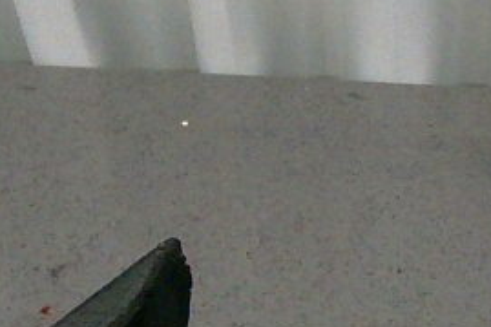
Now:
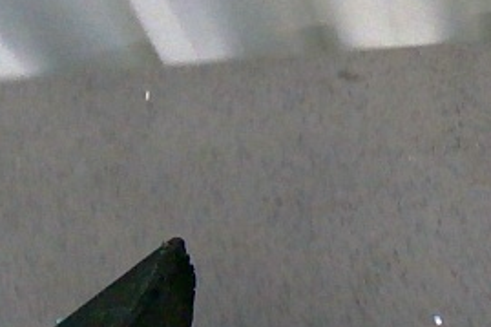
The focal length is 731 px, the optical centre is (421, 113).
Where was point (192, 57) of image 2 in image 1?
[231, 68]
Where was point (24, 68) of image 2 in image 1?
[89, 59]
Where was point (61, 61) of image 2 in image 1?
[119, 60]
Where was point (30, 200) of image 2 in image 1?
[90, 144]
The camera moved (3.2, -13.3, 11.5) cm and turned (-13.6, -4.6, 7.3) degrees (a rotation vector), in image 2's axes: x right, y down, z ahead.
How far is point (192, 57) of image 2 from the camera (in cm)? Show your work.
Same point in image 1: (231, 68)
Lens distortion: small
Without the rotation = (231, 68) rotated by (13.6, 4.6, -7.3) degrees = (271, -87)
Disparity in y = -87 - 57 = -144 px
Pixels from centre = -87 - 113 = -200 px
Depth = (focal length × move down - pixels from centre × move ahead) / disparity = (731 × (-13.3) - (-200) × 11.5) / (-144) = (-9722.3 - (-2300)) / (-144) = -7422.3 / (-144) = 51.5 cm
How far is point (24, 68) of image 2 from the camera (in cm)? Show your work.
Same point in image 1: (89, 59)
Lens distortion: small
Without the rotation = (89, 59) rotated by (13.6, 4.6, -7.3) degrees = (131, -76)
Disparity in y = -76 - 68 = -144 px
Pixels from centre = -76 - 113 = -189 px
Depth = (focal length × move down - pixels from centre × move ahead) / disparity = (731 × (-13.3) - (-189) × 11.5) / (-144) = (-9722.3 - (-2173.5)) / (-144) = -7548.8 / (-144) = 52.4 cm
